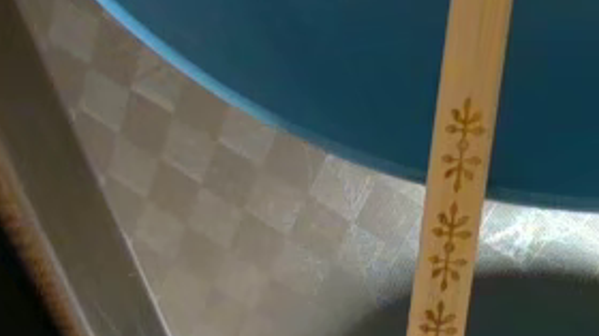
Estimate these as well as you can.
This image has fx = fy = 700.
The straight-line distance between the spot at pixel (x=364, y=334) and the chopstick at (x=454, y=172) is 9 cm.
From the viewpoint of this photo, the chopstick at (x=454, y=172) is 9 cm away.
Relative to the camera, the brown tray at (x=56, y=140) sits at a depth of 18 cm.
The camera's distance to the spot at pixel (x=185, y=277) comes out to 18 cm.
